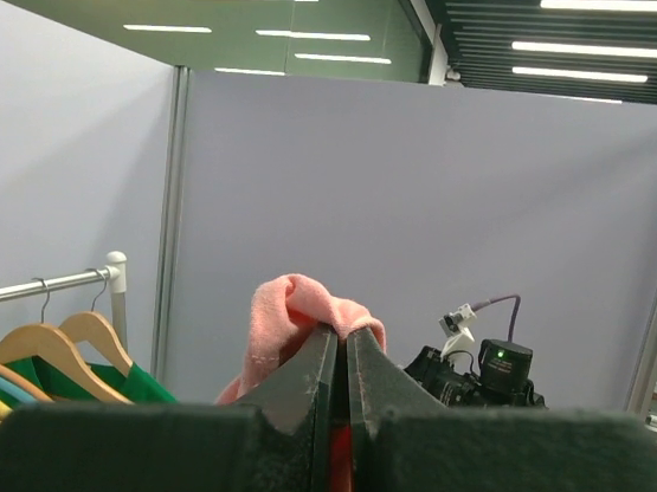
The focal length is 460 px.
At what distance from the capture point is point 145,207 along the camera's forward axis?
1.047m

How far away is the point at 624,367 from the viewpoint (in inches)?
31.16

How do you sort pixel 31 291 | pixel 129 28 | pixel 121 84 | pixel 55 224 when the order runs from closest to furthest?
pixel 31 291 → pixel 55 224 → pixel 121 84 → pixel 129 28

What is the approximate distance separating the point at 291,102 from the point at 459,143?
363 millimetres

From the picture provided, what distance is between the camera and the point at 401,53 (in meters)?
3.739

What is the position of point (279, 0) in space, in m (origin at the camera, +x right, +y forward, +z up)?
(-0.237, 2.314, 1.208)

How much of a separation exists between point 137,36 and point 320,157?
1.478 meters

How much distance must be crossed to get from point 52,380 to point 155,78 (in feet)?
2.101

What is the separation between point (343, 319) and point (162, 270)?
42.42 inches

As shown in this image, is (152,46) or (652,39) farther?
(652,39)

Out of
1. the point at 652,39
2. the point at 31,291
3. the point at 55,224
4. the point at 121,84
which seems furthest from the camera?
the point at 652,39

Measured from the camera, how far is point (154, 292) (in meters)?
1.127

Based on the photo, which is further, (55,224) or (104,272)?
(55,224)

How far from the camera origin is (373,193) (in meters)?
0.937

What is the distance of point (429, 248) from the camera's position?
90.4 centimetres

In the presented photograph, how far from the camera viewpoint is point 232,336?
3.587 ft

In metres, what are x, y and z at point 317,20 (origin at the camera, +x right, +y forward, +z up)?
(-0.055, 2.511, 1.208)

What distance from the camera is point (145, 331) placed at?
1.121 metres

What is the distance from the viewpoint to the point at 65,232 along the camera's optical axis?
0.876 metres

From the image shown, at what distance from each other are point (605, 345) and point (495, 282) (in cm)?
22.4

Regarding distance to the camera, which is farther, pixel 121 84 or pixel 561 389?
pixel 121 84

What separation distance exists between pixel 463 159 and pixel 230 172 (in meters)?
0.511

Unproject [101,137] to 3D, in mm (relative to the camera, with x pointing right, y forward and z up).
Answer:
(-437, 909, 208)
